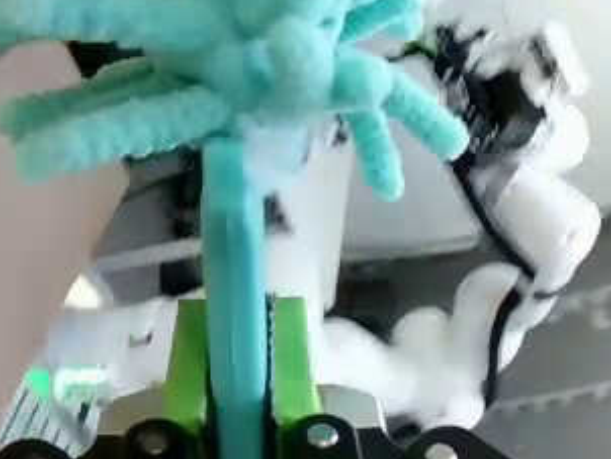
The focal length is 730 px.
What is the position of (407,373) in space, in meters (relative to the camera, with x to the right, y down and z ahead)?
(0.154, 0.216, 1.085)

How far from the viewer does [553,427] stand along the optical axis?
10.343 feet

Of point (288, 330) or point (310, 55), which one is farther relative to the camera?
point (288, 330)

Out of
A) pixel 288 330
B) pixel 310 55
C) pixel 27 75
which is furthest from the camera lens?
pixel 27 75

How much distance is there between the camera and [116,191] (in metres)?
1.02

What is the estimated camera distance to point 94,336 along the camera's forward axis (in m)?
0.99

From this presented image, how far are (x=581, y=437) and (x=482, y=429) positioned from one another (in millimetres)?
467

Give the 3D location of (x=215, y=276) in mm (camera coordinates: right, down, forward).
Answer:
(-15, 8, 121)

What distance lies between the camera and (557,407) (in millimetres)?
3221

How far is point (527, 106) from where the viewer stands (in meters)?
0.73

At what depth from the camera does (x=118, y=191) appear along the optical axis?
1.02m

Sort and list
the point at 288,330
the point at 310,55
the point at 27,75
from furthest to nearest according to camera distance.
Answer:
the point at 27,75, the point at 288,330, the point at 310,55

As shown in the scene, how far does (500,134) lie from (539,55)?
0.09 metres

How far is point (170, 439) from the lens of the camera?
4.28 inches

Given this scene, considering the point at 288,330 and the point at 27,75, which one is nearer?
the point at 288,330

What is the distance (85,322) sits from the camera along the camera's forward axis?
100.4cm

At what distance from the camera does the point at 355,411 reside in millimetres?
122

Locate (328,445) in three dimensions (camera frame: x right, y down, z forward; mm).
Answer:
(4, 34, 111)

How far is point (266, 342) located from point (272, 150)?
3.3 cm

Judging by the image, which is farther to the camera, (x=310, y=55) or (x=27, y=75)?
(x=27, y=75)

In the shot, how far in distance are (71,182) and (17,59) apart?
0.18 m

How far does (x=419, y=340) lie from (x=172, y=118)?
107.7cm

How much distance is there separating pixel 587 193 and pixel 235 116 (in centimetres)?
434.5
